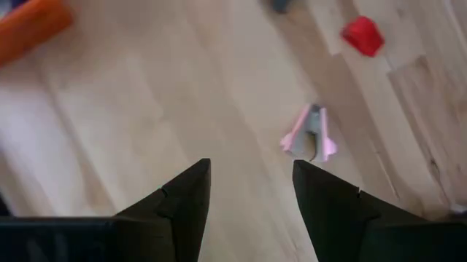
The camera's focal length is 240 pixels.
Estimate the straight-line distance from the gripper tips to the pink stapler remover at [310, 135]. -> approx. 15.1 cm
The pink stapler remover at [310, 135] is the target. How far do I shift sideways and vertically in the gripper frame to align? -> 6.7 cm to the right, then 3.0 cm down
